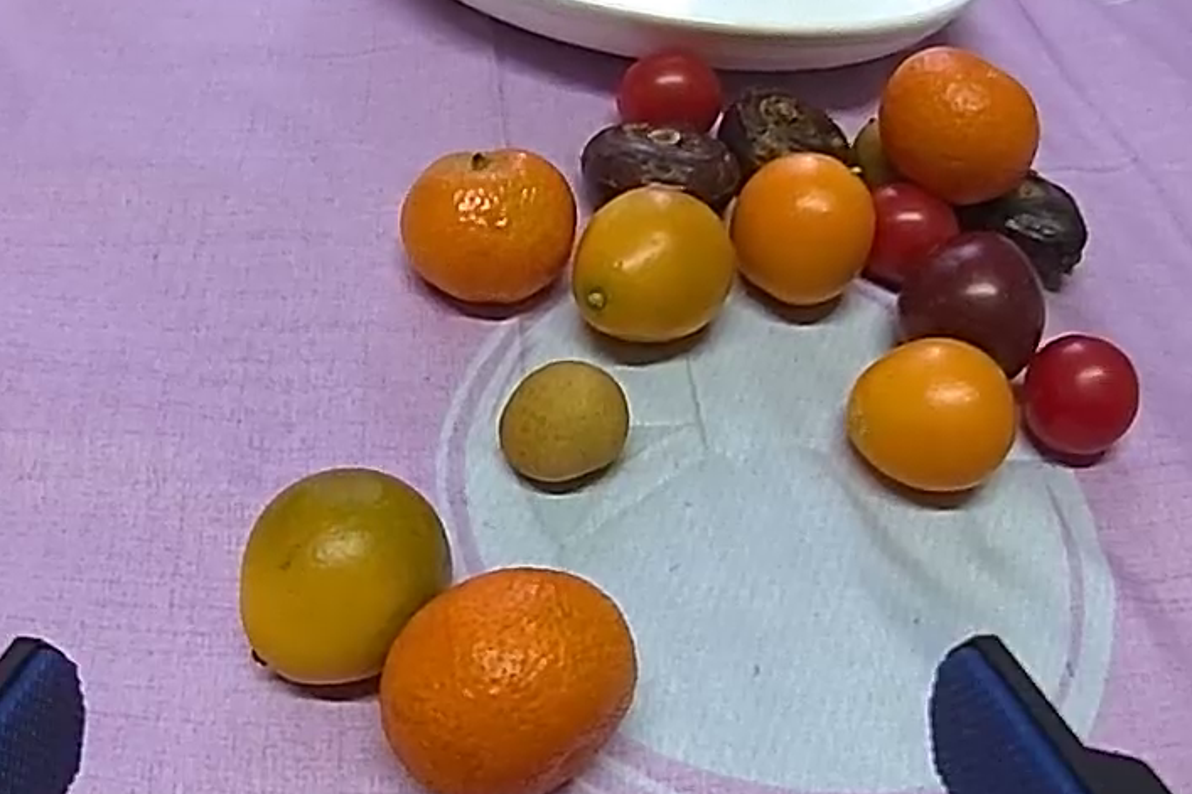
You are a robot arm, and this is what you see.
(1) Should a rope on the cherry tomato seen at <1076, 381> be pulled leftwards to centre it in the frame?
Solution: Yes
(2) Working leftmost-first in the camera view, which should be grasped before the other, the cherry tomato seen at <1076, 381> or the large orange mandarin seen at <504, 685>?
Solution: The large orange mandarin
